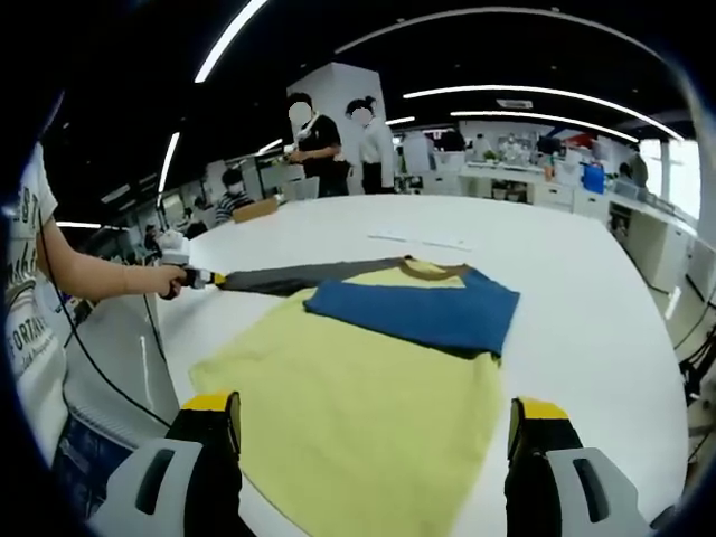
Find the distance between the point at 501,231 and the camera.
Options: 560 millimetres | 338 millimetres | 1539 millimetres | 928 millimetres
560 millimetres
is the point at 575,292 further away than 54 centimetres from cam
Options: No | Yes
No
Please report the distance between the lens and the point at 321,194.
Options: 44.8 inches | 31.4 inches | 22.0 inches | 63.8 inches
63.8 inches
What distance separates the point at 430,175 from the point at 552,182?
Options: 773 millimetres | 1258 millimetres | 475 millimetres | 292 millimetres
1258 millimetres
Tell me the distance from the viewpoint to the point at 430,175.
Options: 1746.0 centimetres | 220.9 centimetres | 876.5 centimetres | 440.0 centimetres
220.9 centimetres
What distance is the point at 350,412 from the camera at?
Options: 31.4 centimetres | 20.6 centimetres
20.6 centimetres
